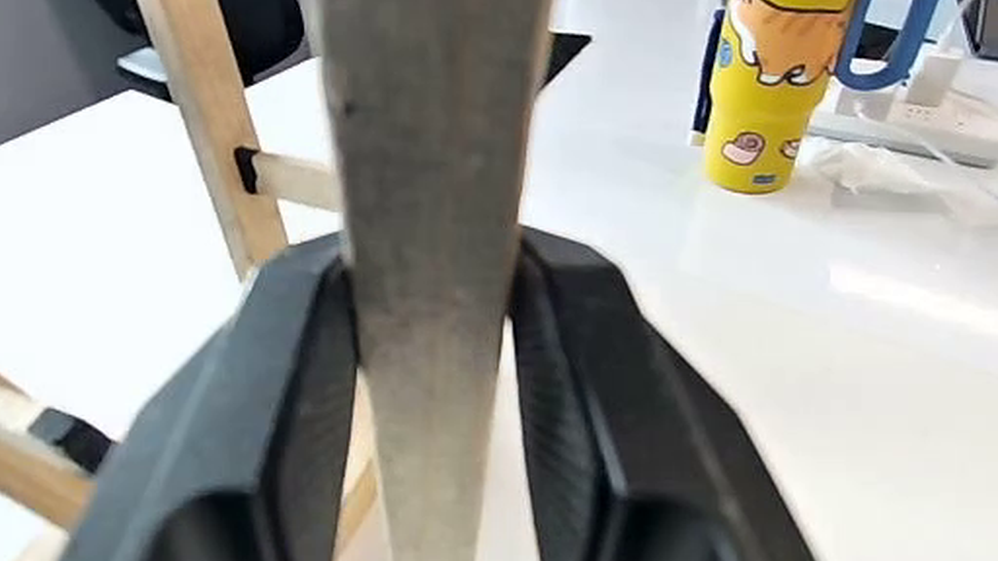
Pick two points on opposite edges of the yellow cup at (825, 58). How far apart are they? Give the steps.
Real size: about 13.5 cm
Edges: (722, 33), (904, 78)
Apparent size = sqrt((904 - 722)^2 + (78 - 33)^2) = 187 px
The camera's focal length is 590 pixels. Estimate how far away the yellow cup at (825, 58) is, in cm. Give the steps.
Depth = focal length * real size / apparent size = 590 * 13.5 / 187 = 42.6 cm
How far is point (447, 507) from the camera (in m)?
0.125
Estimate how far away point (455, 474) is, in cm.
11.6
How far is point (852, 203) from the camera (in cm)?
48.8
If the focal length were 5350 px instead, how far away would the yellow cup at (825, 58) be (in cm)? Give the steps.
Depth = focal length * real size / apparent size = 5350 * 13.5 / 187 = 386.2 cm
